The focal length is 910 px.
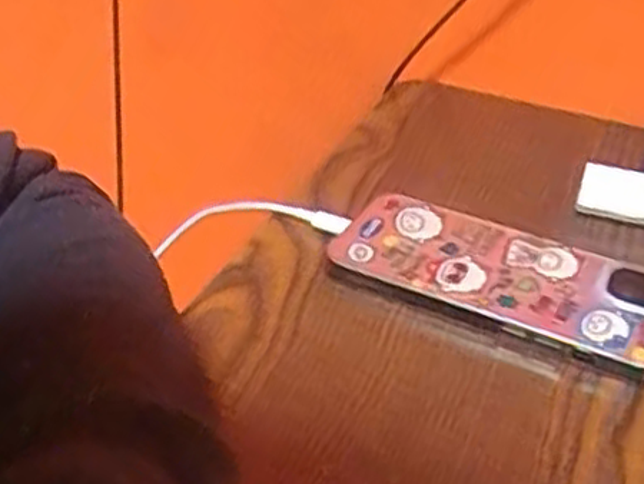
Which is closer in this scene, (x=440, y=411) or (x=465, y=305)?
(x=440, y=411)

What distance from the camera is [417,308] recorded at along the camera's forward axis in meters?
0.36

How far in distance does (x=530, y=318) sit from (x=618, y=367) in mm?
37

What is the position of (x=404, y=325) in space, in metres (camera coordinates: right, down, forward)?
(0.032, 0.033, 0.355)

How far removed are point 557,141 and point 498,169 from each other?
74 millimetres

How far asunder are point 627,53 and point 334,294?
1.429 feet

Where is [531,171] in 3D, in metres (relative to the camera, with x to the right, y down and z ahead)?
(0.137, -0.046, 0.596)

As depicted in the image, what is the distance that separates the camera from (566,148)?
1.845ft

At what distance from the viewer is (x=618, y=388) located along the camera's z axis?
32.6 cm

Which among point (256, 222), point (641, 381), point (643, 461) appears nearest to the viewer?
point (643, 461)

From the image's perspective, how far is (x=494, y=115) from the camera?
57.7 centimetres

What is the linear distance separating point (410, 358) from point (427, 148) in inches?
13.56

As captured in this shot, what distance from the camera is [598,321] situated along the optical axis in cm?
34.8

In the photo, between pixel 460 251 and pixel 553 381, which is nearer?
pixel 553 381

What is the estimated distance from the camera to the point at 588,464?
0.972 ft

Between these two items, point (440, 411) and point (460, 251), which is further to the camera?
point (460, 251)

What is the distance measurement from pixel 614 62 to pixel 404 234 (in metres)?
0.39

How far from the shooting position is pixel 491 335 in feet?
1.15

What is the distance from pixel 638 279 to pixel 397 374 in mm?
111

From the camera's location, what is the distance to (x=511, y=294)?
1.172 feet

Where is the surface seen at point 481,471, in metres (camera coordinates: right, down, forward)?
(0.052, 0.075, 0.296)

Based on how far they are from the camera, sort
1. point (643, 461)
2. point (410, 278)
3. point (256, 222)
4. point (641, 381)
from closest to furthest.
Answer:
point (643, 461) < point (641, 381) < point (410, 278) < point (256, 222)

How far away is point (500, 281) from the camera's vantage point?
0.36 metres
